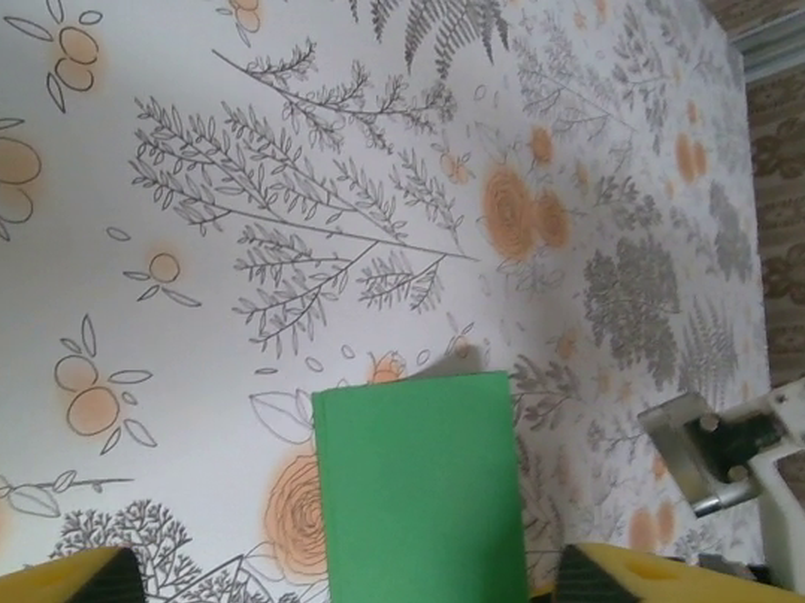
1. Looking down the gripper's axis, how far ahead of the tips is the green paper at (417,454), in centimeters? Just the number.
10.6
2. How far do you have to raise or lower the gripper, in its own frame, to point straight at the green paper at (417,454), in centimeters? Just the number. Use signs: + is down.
5.2
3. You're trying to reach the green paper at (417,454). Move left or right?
right
